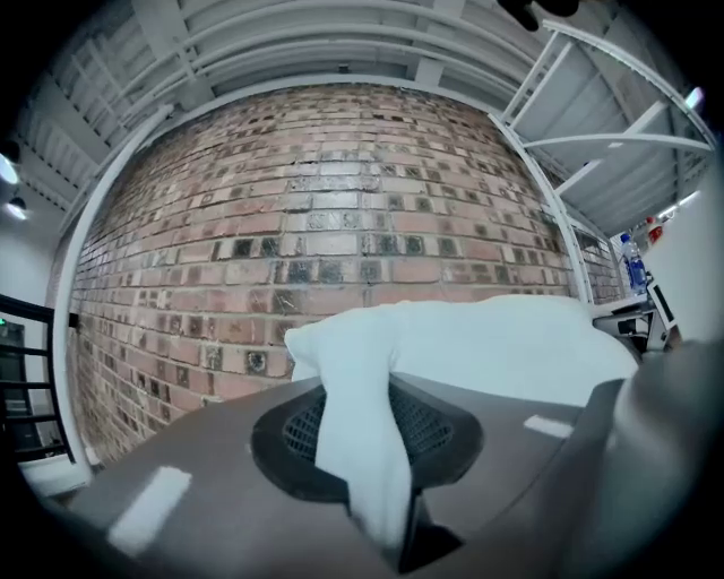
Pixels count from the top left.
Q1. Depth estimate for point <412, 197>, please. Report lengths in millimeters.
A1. 398 mm.

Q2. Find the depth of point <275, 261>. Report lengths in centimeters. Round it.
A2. It's 33 cm away.

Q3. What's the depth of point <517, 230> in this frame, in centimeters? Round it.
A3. The depth is 41 cm.

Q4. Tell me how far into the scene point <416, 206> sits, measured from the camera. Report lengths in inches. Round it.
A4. I'd say 15 in.

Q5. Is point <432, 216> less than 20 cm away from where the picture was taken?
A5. No.

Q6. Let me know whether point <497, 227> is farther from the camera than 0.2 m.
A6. Yes.

